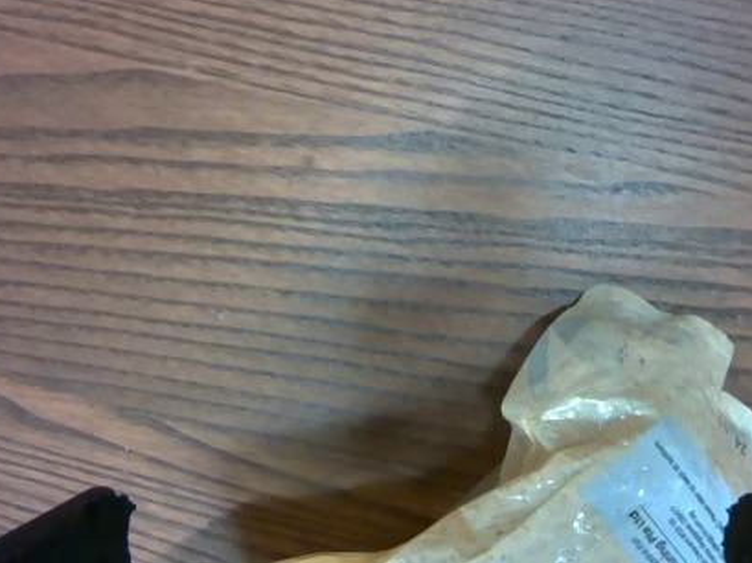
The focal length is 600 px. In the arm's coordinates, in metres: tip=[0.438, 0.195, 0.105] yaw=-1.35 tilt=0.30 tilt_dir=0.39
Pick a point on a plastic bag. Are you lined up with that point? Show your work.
Plastic bag: at (580, 552)
Where the gripper would land: (459, 364)
Offset right in the picture ≈ 0.032 m
Offset up in the picture ≈ -0.034 m
Picture right, in the arm's axes = (cos(yaw), sin(yaw)) = (cos(-1.35), sin(-1.35)) = (0.219, -0.976)
Picture up, in the arm's axes = (-sin(yaw), cos(yaw)) = (0.976, 0.219)
Move = offset right * picture right + offset up * picture up = 0.032 * (0.219, -0.976) + (-0.034) * (0.976, 0.219) = (-0.026, -0.039) m
Target = tip + move = (0.438, 0.195) + (-0.026, -0.039) = (0.412, 0.156) m
Length of the move = sqrt((-0.026)^2 + (-0.039)^2) = 0.047 m
Lined up (within 0.02 m)? 0.047 >= 0.02, so no
